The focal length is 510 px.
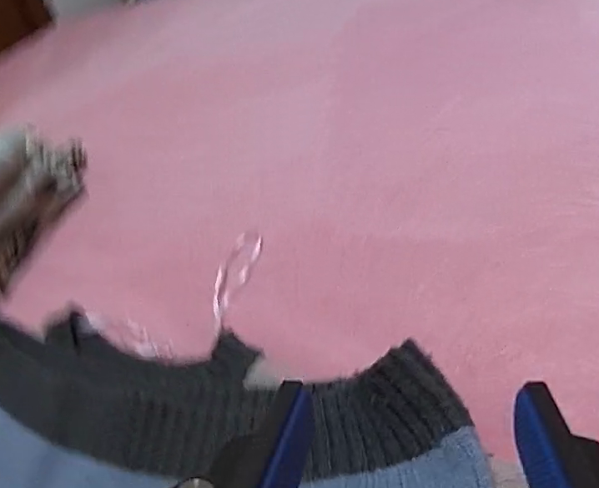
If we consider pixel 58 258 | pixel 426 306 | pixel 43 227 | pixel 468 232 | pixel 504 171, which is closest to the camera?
pixel 426 306

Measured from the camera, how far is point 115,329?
0.321m

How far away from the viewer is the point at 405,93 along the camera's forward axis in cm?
43.0

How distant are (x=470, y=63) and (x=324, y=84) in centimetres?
14.5

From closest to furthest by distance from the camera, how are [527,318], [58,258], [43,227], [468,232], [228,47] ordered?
[527,318] < [468,232] < [58,258] < [43,227] < [228,47]

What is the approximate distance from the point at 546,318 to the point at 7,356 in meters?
0.343

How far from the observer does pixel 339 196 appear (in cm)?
34.2

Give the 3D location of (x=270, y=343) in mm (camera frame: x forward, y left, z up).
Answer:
(267, 16, -52)

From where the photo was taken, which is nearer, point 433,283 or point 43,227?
point 433,283

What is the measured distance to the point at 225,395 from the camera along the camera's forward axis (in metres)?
0.232

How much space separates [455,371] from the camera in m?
0.214

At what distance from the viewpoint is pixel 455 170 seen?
322 mm

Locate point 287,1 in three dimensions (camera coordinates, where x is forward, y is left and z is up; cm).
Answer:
(86.3, 4.0, 44.0)

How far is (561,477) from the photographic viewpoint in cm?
7.2

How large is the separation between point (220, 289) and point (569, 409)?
21.1 cm

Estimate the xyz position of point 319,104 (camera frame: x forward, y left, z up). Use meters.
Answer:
(0.463, -0.016, 0.129)

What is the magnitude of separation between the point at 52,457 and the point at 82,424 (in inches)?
1.08

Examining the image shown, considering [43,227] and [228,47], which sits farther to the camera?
[228,47]

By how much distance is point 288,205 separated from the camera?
0.354 meters

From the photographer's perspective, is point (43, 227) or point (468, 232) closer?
point (468, 232)

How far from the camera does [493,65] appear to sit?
1.386 feet

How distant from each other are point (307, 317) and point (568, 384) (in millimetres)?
138

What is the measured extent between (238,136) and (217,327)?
231mm
